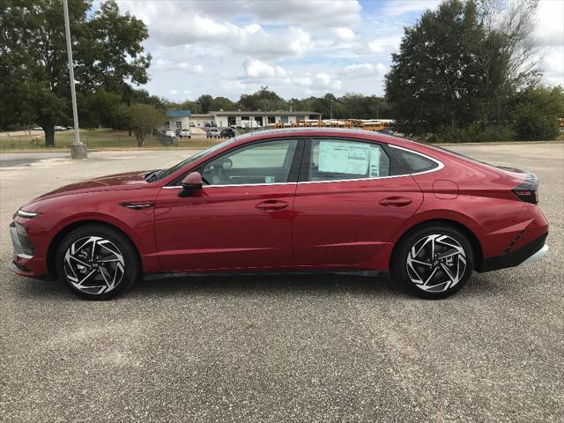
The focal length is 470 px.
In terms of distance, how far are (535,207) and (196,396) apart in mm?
3301

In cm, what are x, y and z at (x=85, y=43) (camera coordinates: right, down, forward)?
(-1539, -1317, 3719)

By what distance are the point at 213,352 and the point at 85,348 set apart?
3.03ft

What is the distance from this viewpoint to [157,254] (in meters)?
4.11

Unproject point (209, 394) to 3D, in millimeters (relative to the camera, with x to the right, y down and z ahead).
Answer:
(-431, 1085, 2811)

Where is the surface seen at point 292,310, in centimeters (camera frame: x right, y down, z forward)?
(9, 84, 401)

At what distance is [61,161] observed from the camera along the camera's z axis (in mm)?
20781

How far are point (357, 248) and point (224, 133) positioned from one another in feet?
205

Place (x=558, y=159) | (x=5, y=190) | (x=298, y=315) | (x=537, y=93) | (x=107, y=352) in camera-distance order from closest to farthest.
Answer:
(x=107, y=352) → (x=298, y=315) → (x=5, y=190) → (x=558, y=159) → (x=537, y=93)

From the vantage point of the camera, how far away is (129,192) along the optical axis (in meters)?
4.13

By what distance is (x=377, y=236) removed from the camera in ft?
13.5

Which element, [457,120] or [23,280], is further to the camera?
[457,120]

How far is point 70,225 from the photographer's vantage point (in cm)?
410

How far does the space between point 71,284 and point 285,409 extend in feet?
8.03

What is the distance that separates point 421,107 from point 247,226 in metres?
42.5

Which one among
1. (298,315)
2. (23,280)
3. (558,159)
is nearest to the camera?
(298,315)

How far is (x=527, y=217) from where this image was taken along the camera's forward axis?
4160 millimetres

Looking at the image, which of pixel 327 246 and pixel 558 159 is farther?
pixel 558 159

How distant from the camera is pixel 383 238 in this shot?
13.5ft

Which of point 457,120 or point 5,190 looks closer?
point 5,190

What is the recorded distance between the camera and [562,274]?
191 inches

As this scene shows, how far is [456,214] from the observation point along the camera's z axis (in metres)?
4.06

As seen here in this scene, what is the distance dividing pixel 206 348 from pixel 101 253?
1404 mm
